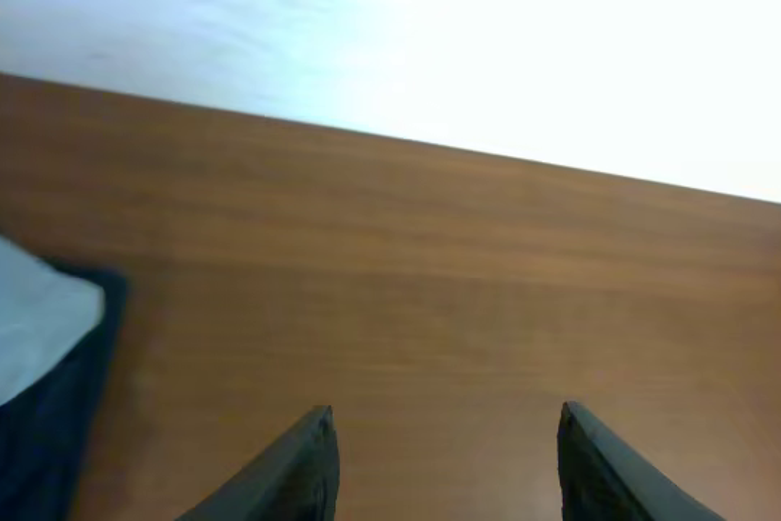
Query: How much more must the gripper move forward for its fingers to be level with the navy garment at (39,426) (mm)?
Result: 125 mm
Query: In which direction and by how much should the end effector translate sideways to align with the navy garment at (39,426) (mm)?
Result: left by 234 mm
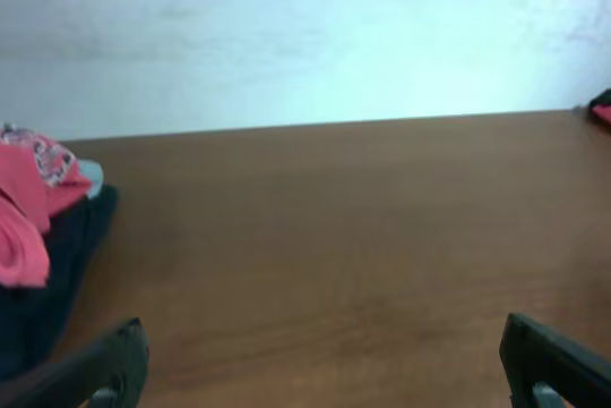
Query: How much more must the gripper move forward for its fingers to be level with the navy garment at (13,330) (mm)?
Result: 108 mm
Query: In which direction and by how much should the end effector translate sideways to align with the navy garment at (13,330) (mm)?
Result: left by 207 mm
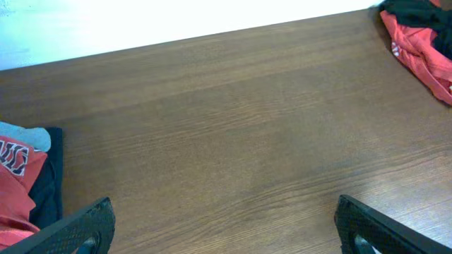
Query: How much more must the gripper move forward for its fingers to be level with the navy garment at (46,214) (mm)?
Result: 174 mm
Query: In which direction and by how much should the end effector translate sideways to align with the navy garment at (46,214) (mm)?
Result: left by 267 mm
